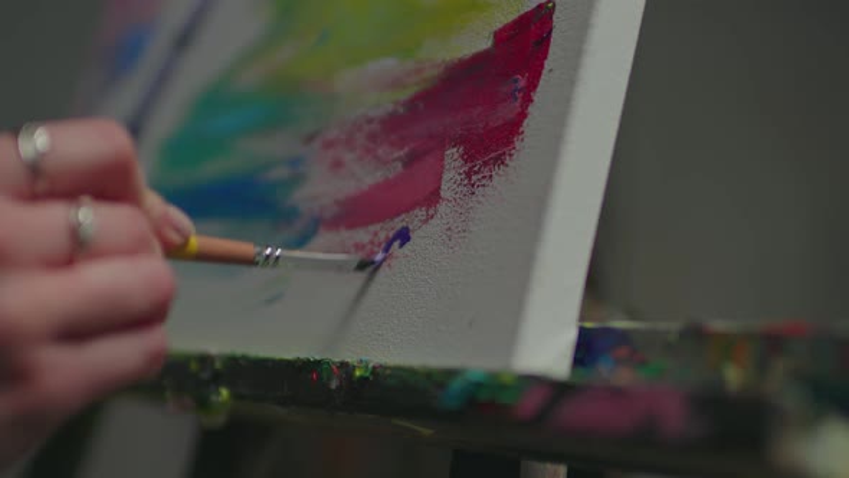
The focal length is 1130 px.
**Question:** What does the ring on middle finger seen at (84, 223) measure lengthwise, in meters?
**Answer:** 0.018 m.

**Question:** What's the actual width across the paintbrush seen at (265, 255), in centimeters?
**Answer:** 0.8 cm.

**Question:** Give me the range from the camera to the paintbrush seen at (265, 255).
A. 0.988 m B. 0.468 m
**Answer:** B

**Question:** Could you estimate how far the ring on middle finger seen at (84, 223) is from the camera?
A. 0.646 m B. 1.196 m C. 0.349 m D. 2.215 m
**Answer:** C

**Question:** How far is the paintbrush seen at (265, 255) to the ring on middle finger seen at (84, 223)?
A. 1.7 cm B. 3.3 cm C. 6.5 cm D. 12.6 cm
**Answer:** D

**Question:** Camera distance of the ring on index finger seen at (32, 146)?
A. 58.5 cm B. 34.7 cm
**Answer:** B

